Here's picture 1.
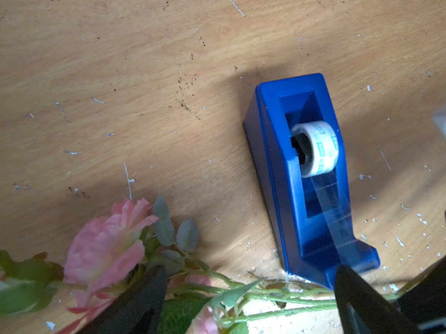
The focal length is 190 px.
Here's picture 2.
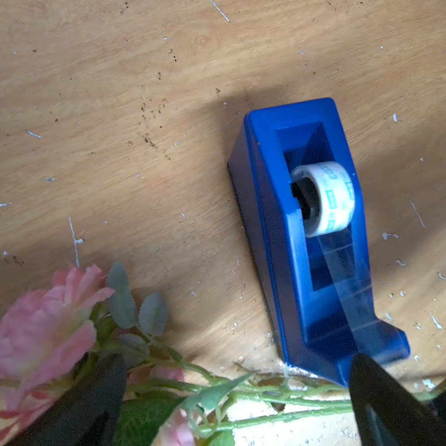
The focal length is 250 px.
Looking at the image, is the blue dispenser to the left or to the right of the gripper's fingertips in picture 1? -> right
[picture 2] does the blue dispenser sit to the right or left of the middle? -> right
